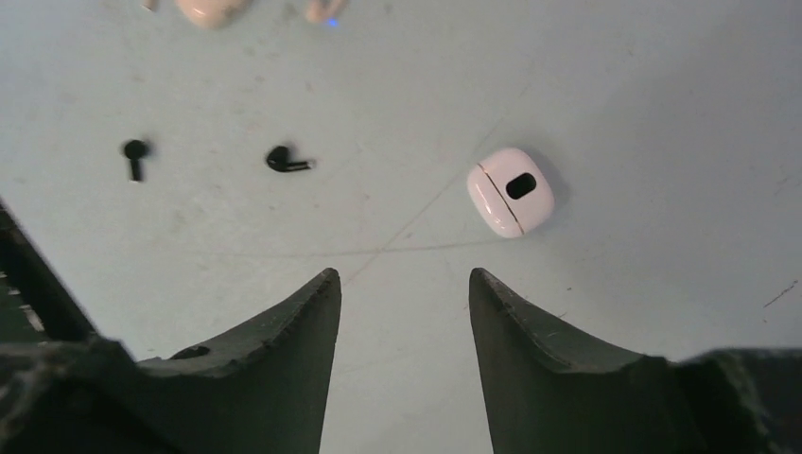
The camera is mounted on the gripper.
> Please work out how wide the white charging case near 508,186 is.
1.8 in.
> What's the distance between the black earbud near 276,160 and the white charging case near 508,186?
6.2 in.
